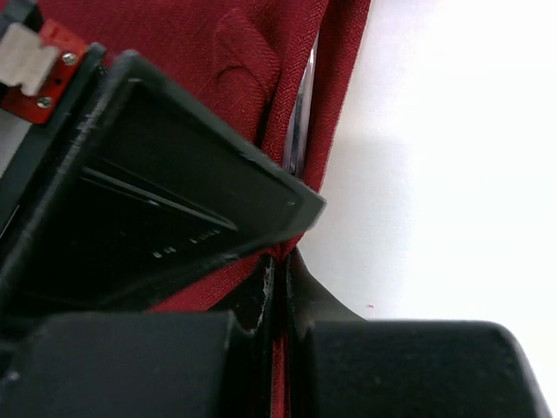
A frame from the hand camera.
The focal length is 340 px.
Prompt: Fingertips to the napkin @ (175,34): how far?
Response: 10.6cm

